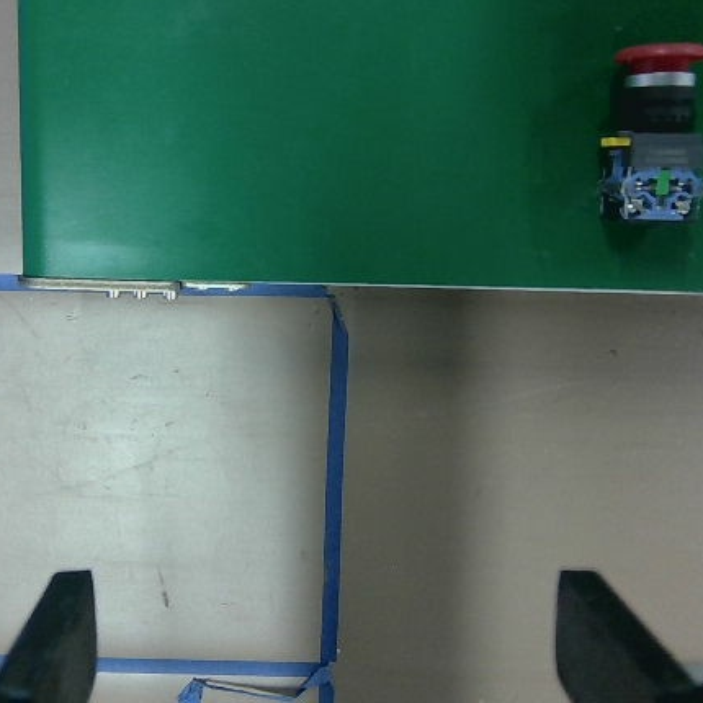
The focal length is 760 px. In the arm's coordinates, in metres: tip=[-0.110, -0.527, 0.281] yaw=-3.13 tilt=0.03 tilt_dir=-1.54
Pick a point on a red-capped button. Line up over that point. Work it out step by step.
Red-capped button: pixel (646, 58)
Spot straight below the gripper: (299, 368)
Error right in the image ≈ 0.160 m
Error up in the image ≈ 0.155 m
Image right, in the arm's axes = (cos(yaw), sin(yaw)) = (cos(-3.13), sin(-3.13)) = (-1.000, -0.012)
Image up, in the arm's axes = (-sin(yaw), cos(yaw)) = (0.012, -1.000)
Move = error right * image right + error up * image up = 0.160 * (-1.000, -0.012) + 0.155 * (0.012, -1.000) = (-0.158, -0.157) m
Goal = tip + move = (-0.110, -0.527) + (-0.158, -0.157) = (-0.268, -0.684) m
Length of the move = sqrt((-0.158)^2 + (-0.157)^2) = 0.223 m
Lined up already (within 0.02 m)? 0.223 >= 0.02, so no
